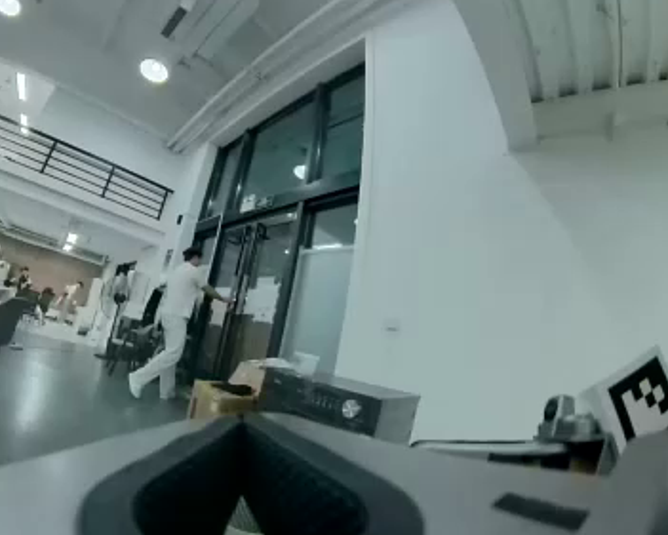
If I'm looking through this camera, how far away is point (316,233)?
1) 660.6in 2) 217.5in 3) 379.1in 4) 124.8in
4)
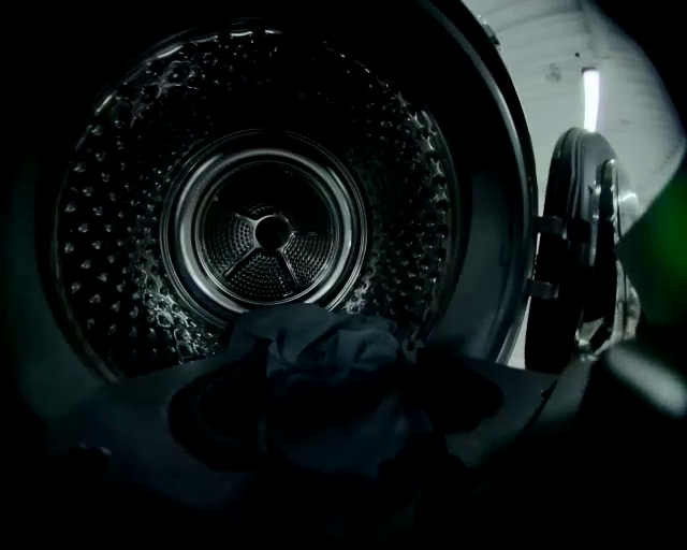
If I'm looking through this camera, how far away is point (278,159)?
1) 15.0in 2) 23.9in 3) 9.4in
1)
